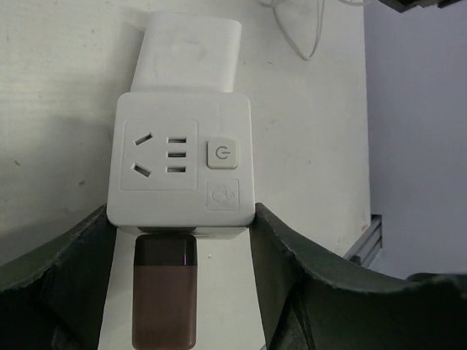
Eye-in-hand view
Query: What is the remaining forward travel for the fingers to reach the white cube socket at column 181, row 158? I need it in millimetres. Leave out the unit.
Result: 8
Query: Fingertips to the brown plug at column 166, row 291: how far? I need it in millimetres. Leave out the unit.
Result: 36
Query: Determine if the end effector, advanced 100 mm along its pointing direction, would still be short of the white plug block at column 188, row 53. Answer yes or no.
Result: no
Query: Is the white plug block at column 188, row 53 on the gripper's line, within 20 mm? Answer yes or no.
Result: no
